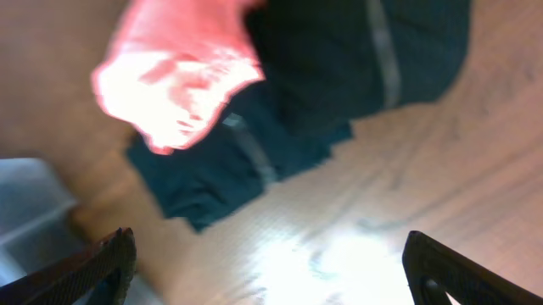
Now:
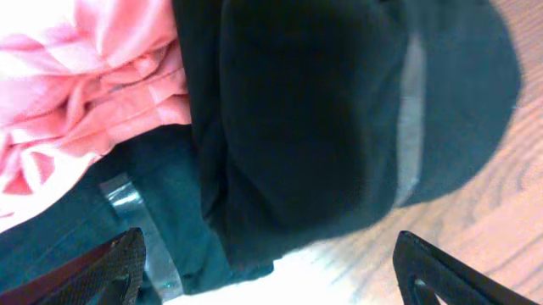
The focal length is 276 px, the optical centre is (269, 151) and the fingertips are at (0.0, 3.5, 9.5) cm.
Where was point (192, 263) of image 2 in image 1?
[278, 158]
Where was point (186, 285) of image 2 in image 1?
[277, 172]
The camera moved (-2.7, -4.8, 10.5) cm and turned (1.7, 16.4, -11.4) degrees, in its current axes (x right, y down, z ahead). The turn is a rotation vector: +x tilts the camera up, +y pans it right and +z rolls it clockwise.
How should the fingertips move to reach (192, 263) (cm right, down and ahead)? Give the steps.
In image 1: (278, 158)
Lens distortion: small
Corrected for the turn = (278, 158) rotated by (-1.7, -16.4, 11.4) degrees = (195, 160)
Parallax in y = 160 - 263 = -103 px
Pixels from centre = 160 - 151 = 9 px
Depth = (focal length * move down - pixels from centre * move ahead) / parallax = (276 * (-4.8) - 9 * 10.5) / (-103) = (-1324.8 - 94.5) / (-103) = -1419.3 / (-103) = 13.8 cm
Right of the camera = (x - centre x) * depth / focal length = (192 - 269) * 13.8 / 276 = -3.9 cm
Down from the camera = (y - centre y) * depth / focal length = (263 - 151) * 13.8 / 276 = 5.6 cm
From the fingertips = (right, down, depth) - fingertips = (-3.9, 5.6, 13.8) - (0.0, 3.5, 9.5) = (-3.9, 2.1, 4.3) cm
Would closing now pinch that exact spot? no
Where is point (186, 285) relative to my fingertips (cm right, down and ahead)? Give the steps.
In image 1: (277, 172)
Lens distortion: small
Corrected for the turn = (277, 172) rotated by (-1.7, -16.4, 11.4) degrees = (191, 174)
Parallax in y = 174 - 285 = -111 px
Pixels from centre = 174 - 151 = 23 px
Depth = (focal length * move down - pixels from centre * move ahead) / parallax = (276 * (-4.8) - 23 * 10.5) / (-111) = (-1324.8 - 241.5) / (-111) = -1566.3 / (-111) = 14.1 cm
Right of the camera = (x - centre x) * depth / focal length = (186 - 269) * 14.1 / 276 = -4.2 cm
Down from the camera = (y - centre y) * depth / focal length = (285 - 151) * 14.1 / 276 = 6.8 cm
From the fingertips = (right, down, depth) - fingertips = (-4.2, 6.8, 14.1) - (0.0, 3.5, 9.5) = (-4.2, 3.3, 4.6) cm
Would closing now pinch that exact spot? no
